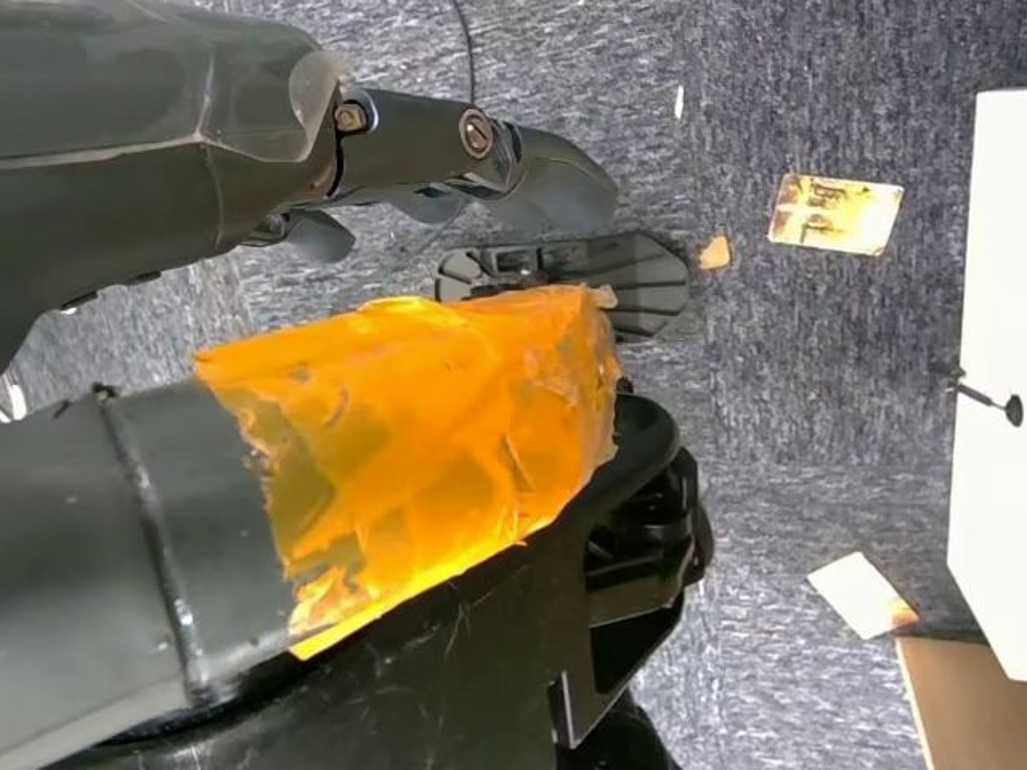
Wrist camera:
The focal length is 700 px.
Would you mind estimating how wide the yellow room key card is?
(1) 11.3 cm
(2) 5.4 cm
(3) 1.2 cm
(4) 2.6 cm
2
So how far away from us is the yellow room key card in this picture?
(1) 55.6 cm
(2) 38.9 cm
1
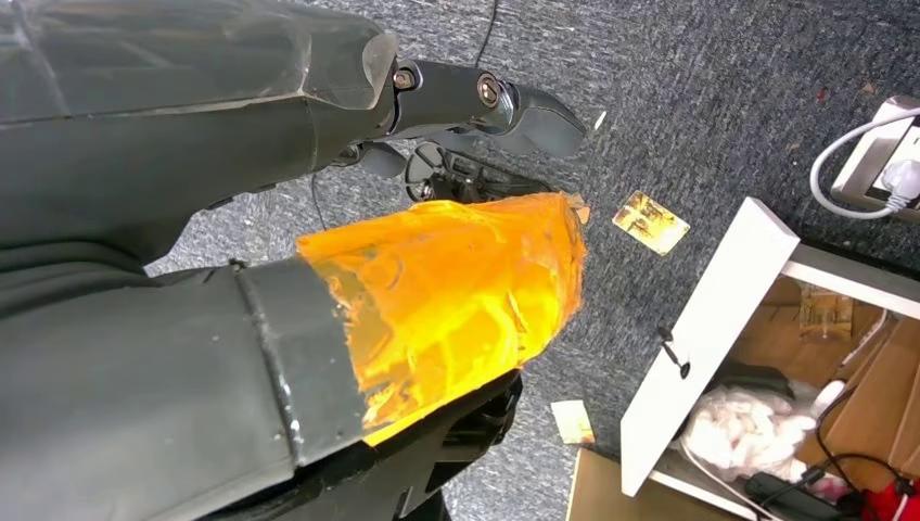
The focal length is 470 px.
So how far away from us is the yellow room key card near x=643, y=217 in this picture?
(1) 63.0 cm
(2) 35.5 cm
(3) 19.9 cm
1
